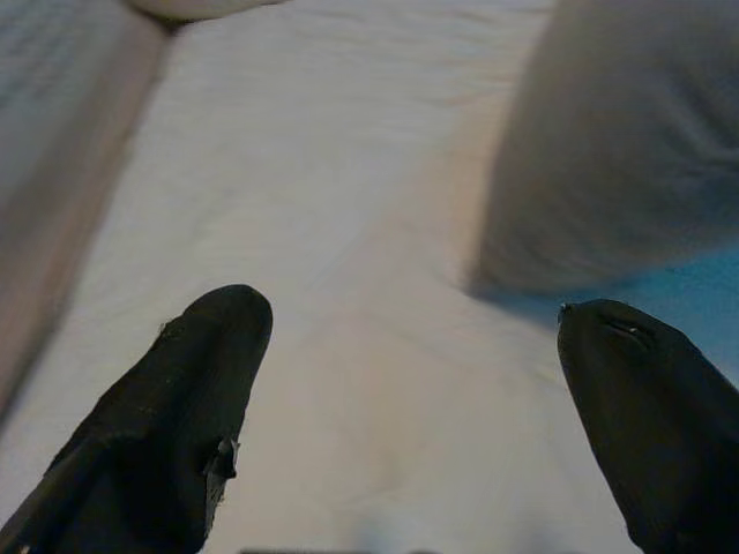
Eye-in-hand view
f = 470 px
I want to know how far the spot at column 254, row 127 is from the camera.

around 549 millimetres

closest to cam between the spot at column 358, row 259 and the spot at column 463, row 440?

the spot at column 463, row 440

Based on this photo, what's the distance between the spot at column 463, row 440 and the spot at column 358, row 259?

around 161 millimetres

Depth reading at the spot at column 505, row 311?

around 307 millimetres

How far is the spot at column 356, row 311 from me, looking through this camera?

around 331 millimetres

